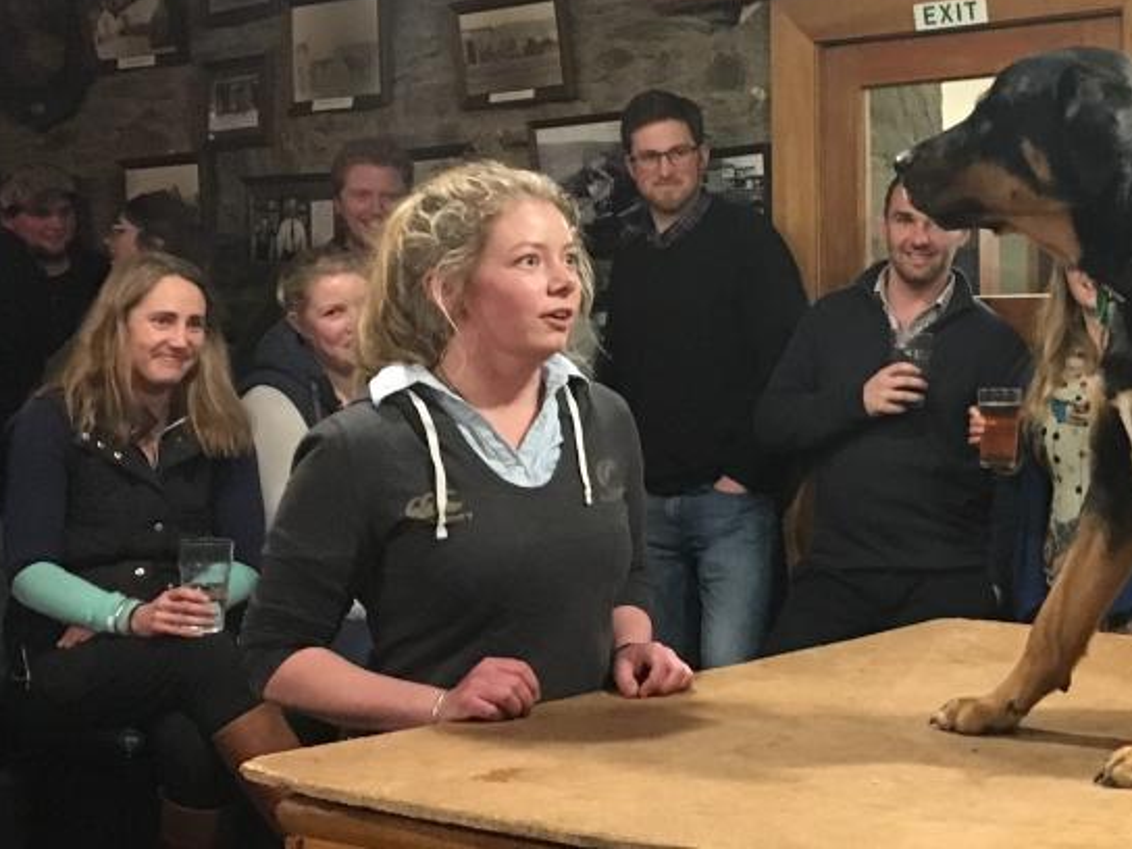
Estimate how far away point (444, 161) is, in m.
5.520
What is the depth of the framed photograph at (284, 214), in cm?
579.7
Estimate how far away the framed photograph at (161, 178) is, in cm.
606.2
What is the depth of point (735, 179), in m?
4.906
